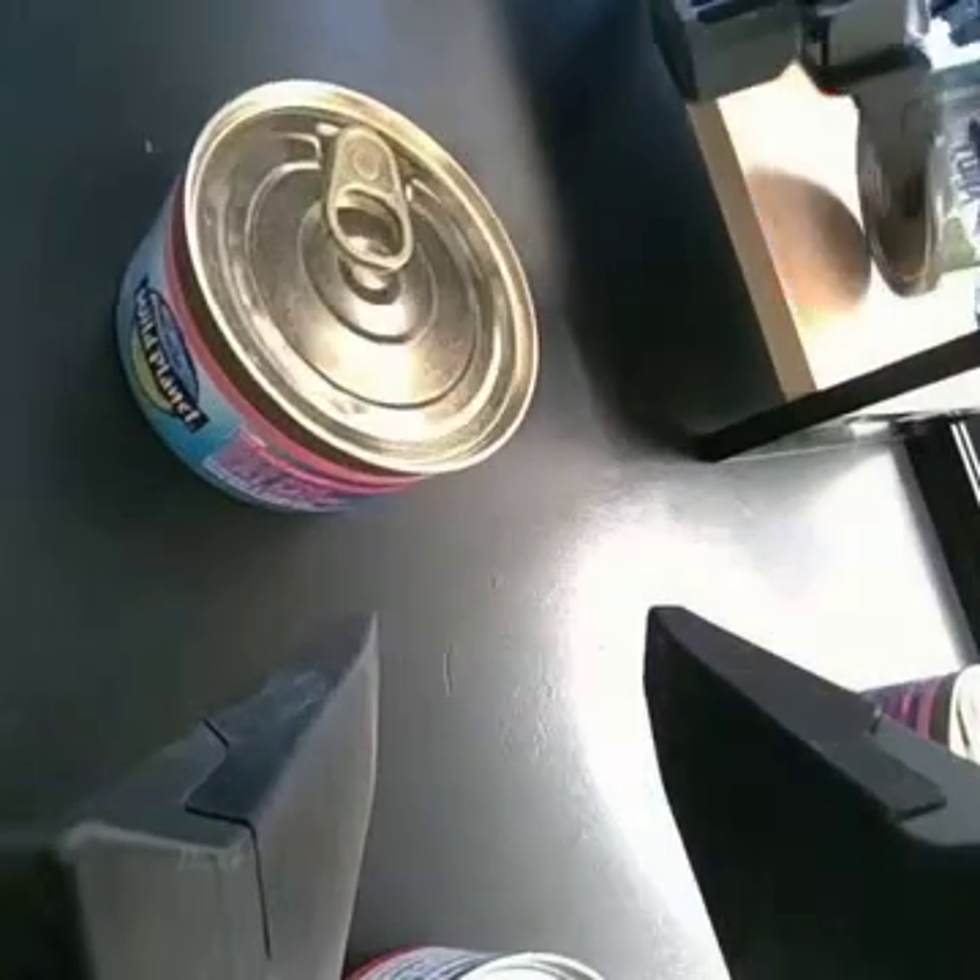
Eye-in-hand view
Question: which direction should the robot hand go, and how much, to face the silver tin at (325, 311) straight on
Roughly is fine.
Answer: Left 3 centimeters; up 3 centimeters.

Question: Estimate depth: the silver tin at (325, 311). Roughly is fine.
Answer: 17 centimeters.

